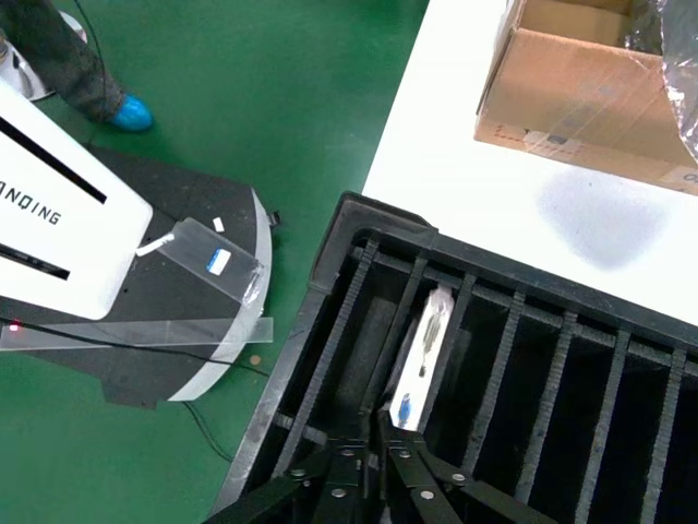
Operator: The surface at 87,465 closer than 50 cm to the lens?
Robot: Nope
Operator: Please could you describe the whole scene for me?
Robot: The view looks down on a workspace with a green floor, where a black gripper reaches into a black rack divided into narrow slots. A white surface with an open brown box is at the upper right, and a white machine on a dark platform is at the left. Someone's leg with a bright blue shoe or shoe cover is visible at the upper left.
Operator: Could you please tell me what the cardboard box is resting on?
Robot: The cardboard box is resting on a white tabletop.
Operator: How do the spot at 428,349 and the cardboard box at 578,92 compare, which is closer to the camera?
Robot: The spot at 428,349
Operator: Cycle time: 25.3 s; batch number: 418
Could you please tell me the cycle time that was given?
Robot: The cycle time given is 25.3 s.
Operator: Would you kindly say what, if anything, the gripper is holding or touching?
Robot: The gripper's black jaws are at the end of a slim, pale packet with a blue mark, though it isn't clear whether they have gripped it.
